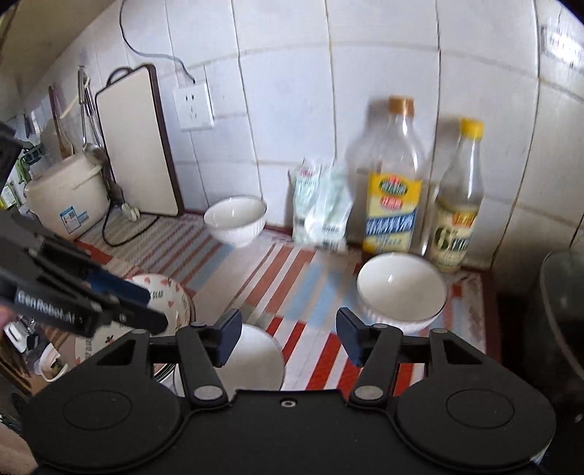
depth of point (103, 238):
59.2 cm.
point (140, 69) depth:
40.9 cm.
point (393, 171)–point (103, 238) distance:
67.9 cm.
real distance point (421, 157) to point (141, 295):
35.3 cm.
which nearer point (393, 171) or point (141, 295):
Point (141, 295).
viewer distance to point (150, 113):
46.6 cm.
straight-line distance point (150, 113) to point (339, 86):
39.3 cm.
